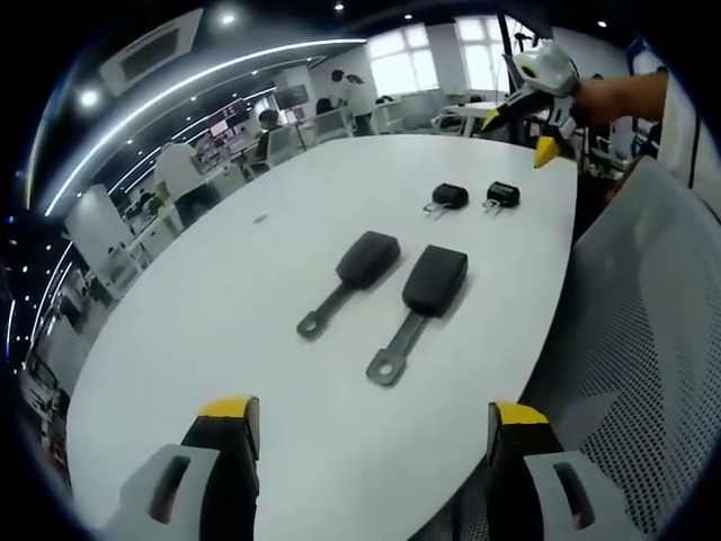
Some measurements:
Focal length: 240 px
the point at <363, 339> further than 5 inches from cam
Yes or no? Yes
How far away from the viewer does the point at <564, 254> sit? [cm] That's 25.3 centimetres.
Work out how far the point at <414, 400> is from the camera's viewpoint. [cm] It's about 19.0 centimetres away.
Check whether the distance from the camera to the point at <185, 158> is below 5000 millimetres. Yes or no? Yes
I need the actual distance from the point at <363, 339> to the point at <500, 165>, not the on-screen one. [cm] roughly 55.2 centimetres
